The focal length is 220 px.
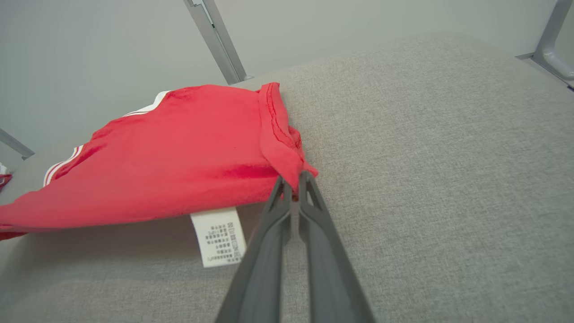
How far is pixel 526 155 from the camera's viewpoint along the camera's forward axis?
17.2 centimetres

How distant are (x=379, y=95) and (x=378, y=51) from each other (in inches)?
5.18

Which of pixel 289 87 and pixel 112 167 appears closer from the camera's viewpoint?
pixel 112 167

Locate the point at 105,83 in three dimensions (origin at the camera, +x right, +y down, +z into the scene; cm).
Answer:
(-61.6, -26.6, 72.9)

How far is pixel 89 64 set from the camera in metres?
0.681

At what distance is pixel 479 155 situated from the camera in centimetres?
18.3

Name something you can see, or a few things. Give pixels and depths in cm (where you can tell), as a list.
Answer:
- red garment (179, 153): 22.3 cm
- white care label (218, 237)

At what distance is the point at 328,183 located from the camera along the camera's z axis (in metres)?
0.202

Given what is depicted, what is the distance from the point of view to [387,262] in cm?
15.1

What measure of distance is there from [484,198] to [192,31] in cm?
74.8

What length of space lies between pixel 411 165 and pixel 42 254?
0.416 meters

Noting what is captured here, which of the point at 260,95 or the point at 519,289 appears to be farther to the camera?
the point at 260,95

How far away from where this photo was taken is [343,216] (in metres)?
0.179

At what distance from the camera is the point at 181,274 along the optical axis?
0.604 ft

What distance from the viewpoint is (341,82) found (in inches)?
12.13

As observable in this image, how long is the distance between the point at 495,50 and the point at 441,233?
297mm

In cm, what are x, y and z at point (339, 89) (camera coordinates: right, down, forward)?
(7.0, -9.6, 29.6)
